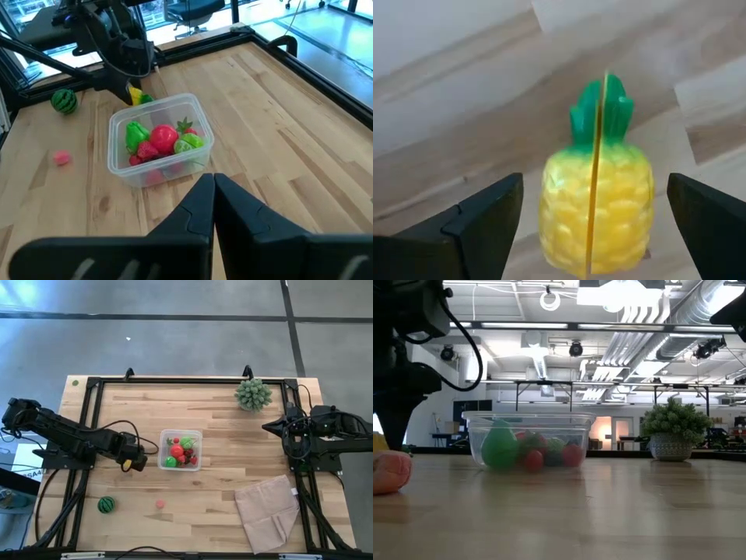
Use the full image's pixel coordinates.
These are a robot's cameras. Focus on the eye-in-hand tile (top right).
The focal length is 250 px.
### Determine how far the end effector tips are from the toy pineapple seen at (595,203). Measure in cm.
roughly 1.9 cm

